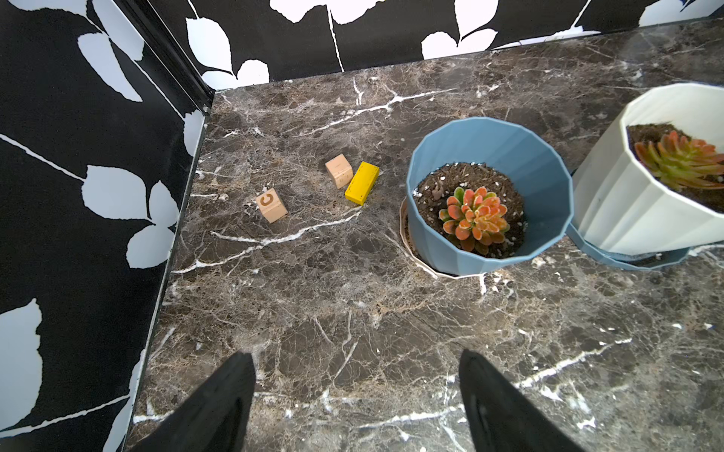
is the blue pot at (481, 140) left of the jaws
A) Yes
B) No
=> B
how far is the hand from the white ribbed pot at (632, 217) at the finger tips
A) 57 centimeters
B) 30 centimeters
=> B
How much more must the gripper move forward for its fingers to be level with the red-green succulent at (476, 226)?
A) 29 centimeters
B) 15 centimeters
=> B
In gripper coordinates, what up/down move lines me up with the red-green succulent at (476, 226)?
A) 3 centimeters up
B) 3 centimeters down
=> B
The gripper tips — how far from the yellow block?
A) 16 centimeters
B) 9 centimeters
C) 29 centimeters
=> C
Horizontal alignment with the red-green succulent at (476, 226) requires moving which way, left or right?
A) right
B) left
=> A
